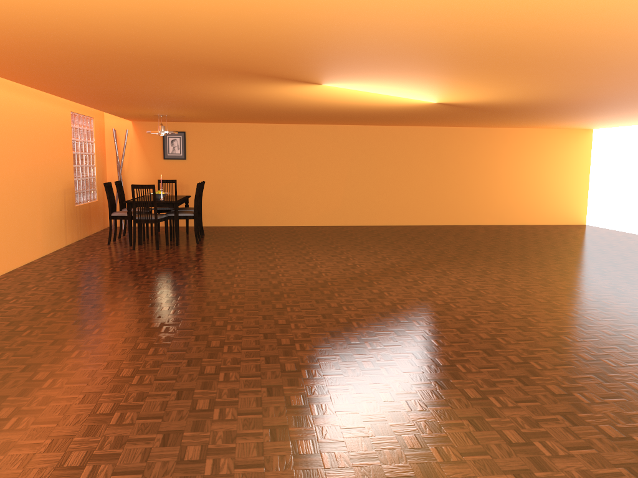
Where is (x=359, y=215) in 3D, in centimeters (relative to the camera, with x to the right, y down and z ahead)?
(71, -40, 957)

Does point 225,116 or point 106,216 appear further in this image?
point 106,216

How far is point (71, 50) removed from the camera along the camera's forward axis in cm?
320

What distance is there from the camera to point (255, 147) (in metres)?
9.21

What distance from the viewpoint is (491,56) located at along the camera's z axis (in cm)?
329

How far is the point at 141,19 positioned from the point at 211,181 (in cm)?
678

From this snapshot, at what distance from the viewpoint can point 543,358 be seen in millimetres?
3112

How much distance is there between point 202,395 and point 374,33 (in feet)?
6.34

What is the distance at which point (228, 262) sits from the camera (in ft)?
19.5

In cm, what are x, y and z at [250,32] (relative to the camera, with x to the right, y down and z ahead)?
(-34, -102, 273)

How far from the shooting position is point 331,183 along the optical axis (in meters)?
9.44

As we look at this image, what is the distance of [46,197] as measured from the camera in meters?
6.36

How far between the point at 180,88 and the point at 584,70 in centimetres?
320

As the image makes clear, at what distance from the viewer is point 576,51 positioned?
10.2ft

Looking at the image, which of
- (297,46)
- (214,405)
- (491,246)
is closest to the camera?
(214,405)

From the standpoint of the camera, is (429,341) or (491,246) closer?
(429,341)

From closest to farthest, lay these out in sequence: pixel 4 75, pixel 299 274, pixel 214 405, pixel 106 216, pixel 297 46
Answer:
pixel 214 405
pixel 297 46
pixel 4 75
pixel 299 274
pixel 106 216

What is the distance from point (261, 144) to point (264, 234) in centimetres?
175

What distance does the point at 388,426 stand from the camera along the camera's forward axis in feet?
7.52

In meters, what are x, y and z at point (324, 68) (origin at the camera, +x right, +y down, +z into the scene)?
(0.04, -1.16, 3.73)

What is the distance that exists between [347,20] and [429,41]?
60 cm

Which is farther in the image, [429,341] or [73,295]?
[73,295]

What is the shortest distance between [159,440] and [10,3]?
6.12ft
